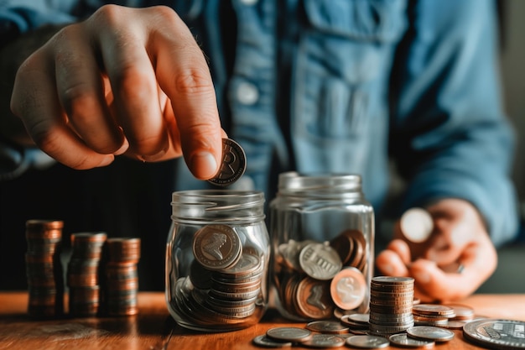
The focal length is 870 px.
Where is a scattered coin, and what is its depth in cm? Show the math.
Location: (430, 333)
Edges: (407, 331), (453, 336)
Apparent size = √((453 - 407)² + (336 - 331)²) = 46 px
Physical size ≈ 2.3 cm
Distance = focal length · physical size / apparent size = 870 · 2.3 / 46 = 43.5 cm
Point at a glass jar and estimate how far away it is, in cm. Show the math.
Location: (321, 246)
Edges: (321, 175), (321, 318)
Apparent size = 318 - 175 = 143 px
Physical size ≈ 8.1 cm
Distance = focal length · physical size / apparent size = 870 · 8.1 / 143 = 49.3 cm
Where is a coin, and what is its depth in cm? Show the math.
Location: (216, 247)
Edges: (193, 242), (241, 251)
Apparent size = √((241 - 193)² + (251 - 242)²) = 49 px
Physical size ≈ 2.5 cm
Distance = focal length · physical size / apparent size = 870 · 2.5 / 49 = 44.4 cm
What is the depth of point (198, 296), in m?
0.44
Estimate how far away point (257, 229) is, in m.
0.47
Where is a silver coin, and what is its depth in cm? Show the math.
Location: (230, 164)
Edges: (223, 185), (236, 142)
Apparent size = √((236 - 223)² + (185 - 142)²) = 45 px
Physical size ≈ 2.4 cm
Distance = focal length · physical size / apparent size = 870 · 2.4 / 45 = 46.4 cm
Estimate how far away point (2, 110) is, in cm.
55.6
